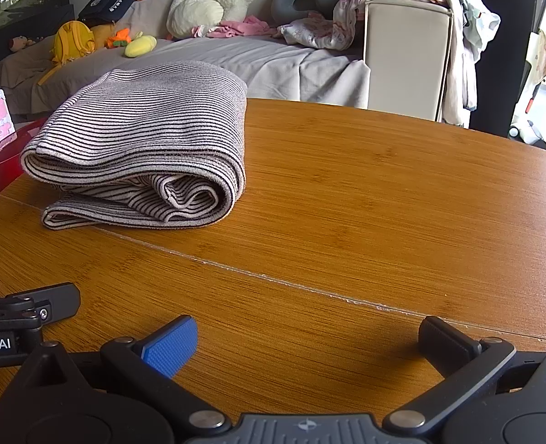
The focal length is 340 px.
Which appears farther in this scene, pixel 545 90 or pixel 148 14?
pixel 545 90

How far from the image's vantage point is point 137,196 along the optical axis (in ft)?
0.714

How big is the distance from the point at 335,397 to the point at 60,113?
0.839ft

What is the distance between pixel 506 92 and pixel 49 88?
222.4cm

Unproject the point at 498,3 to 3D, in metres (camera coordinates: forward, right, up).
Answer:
(0.902, 0.844, 0.877)

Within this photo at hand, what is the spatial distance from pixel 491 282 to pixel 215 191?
17.2 centimetres

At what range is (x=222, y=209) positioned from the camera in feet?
0.687

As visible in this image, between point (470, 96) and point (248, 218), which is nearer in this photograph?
point (248, 218)

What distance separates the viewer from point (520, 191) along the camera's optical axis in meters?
0.233

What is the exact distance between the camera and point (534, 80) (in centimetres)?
124.3

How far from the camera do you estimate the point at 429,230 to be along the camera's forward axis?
0.203 m

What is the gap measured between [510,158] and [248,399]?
32.1 cm

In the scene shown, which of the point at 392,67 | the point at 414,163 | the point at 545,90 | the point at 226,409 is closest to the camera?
the point at 226,409

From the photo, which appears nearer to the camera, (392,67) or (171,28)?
(392,67)

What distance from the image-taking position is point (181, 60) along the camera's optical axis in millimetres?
1141

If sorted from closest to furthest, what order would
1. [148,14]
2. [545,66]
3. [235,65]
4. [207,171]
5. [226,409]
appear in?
[226,409] → [207,171] → [235,65] → [545,66] → [148,14]

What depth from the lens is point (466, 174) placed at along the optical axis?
0.830ft

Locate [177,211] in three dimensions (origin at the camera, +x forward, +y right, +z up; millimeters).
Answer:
(207, -60, 7)

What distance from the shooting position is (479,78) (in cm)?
112.3

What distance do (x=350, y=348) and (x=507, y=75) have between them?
148.4 cm

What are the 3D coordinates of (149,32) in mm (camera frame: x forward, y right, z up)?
(1674, -742, 1103)

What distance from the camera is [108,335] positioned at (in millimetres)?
156

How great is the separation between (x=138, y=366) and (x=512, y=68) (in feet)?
5.142
